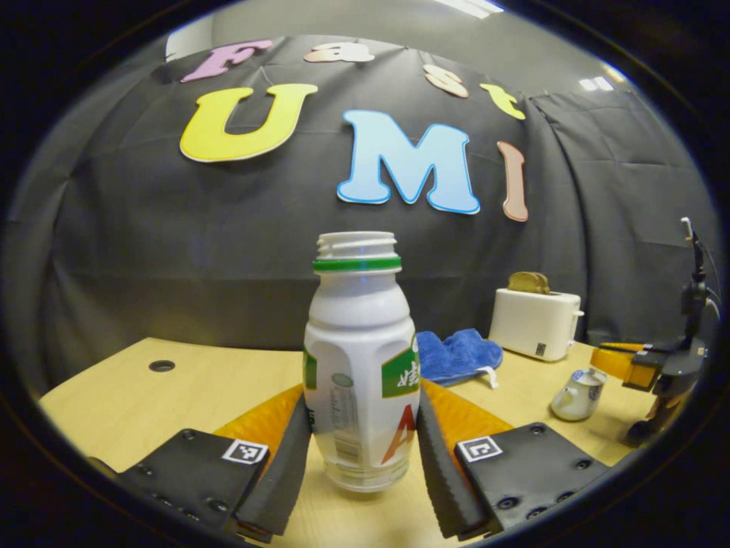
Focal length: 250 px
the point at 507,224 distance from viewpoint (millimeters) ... 653
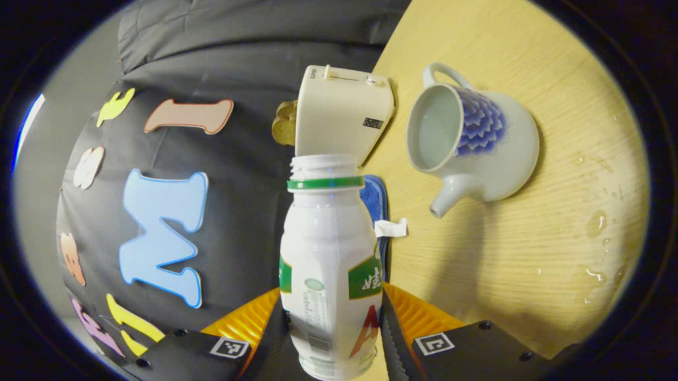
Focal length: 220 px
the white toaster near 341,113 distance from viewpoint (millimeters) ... 336
